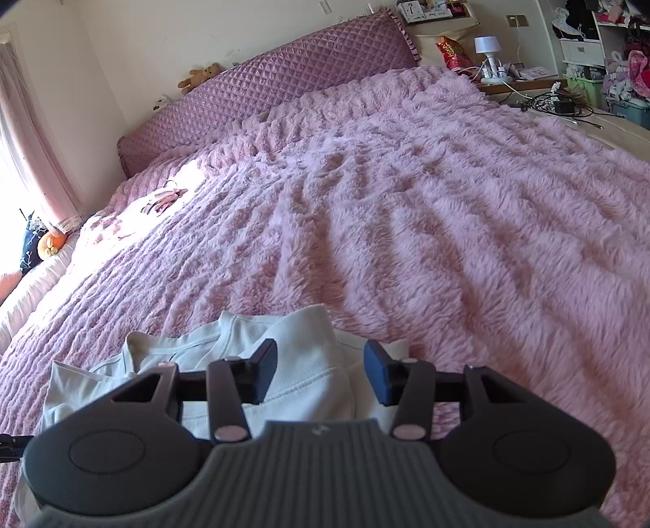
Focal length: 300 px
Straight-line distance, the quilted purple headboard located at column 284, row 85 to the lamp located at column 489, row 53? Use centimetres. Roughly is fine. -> 109
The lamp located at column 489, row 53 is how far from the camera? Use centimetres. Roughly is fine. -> 81
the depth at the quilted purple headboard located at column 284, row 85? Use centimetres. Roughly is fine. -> 146
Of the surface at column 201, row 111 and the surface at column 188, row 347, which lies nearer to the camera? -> surface at column 188, row 347
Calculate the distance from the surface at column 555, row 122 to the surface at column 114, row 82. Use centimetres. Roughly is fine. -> 269
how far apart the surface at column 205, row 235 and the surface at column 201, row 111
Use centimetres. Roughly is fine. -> 141
